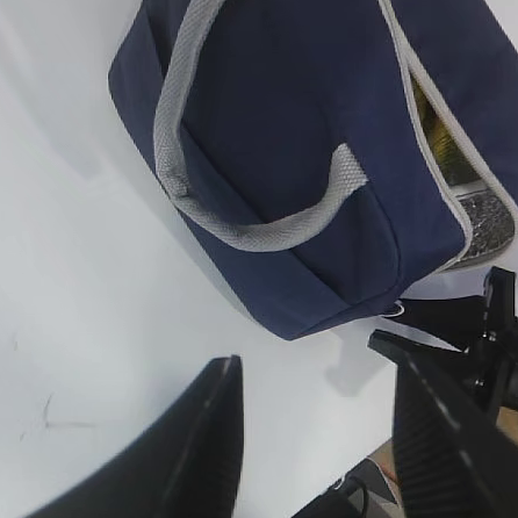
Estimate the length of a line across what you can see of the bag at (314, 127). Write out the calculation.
Actual span ≈ 21.2 cm
Endpoints: (181, 214), (490, 13)
Apparent span = √((490 − 181)² + (214 − 13)²) = 369 px
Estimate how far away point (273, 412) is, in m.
0.429
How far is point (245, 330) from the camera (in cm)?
43.2
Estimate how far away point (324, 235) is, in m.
0.296
